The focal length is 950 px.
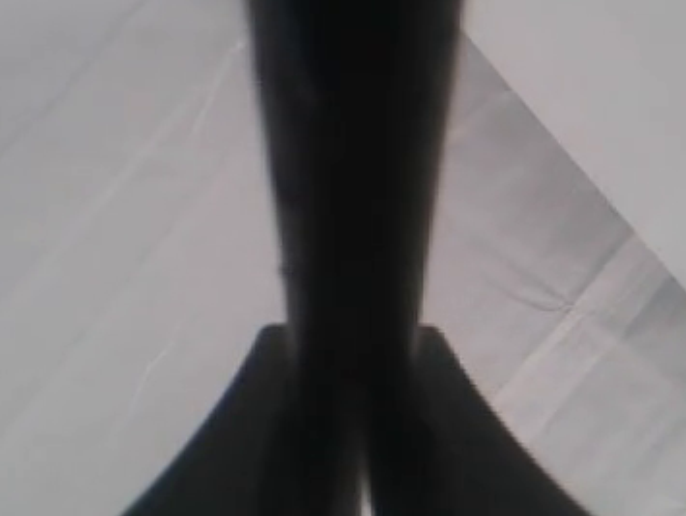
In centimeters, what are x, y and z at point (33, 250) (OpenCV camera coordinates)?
(-16.2, -0.4, 50.2)

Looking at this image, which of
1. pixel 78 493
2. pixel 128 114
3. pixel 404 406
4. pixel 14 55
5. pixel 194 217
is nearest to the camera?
pixel 404 406

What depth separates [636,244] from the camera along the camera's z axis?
2.292ft

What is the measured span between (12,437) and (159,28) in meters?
0.243

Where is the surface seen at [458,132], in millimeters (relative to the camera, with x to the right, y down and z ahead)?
(72, -78, 588)

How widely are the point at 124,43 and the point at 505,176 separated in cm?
26.8

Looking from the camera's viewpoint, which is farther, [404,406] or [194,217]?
[194,217]

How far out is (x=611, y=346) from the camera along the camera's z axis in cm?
73.3

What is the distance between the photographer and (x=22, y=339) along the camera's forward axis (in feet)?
1.713

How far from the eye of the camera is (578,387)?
736 millimetres

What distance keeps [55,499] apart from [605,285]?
1.306 feet

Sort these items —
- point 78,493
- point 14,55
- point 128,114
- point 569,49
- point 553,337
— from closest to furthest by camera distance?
point 569,49, point 14,55, point 128,114, point 78,493, point 553,337

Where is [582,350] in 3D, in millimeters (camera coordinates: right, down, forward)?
(177, 67, 721)

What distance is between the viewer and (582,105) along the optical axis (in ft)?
1.348

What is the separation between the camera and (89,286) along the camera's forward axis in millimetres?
525

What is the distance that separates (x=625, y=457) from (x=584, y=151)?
374 mm

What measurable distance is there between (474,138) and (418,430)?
20.27 inches

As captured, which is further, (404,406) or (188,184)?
(188,184)

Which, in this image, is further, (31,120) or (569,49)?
(31,120)

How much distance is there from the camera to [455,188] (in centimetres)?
60.6

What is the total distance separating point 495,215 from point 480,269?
3.9 centimetres

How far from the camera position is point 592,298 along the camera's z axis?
0.702 m

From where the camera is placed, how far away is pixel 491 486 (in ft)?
0.273
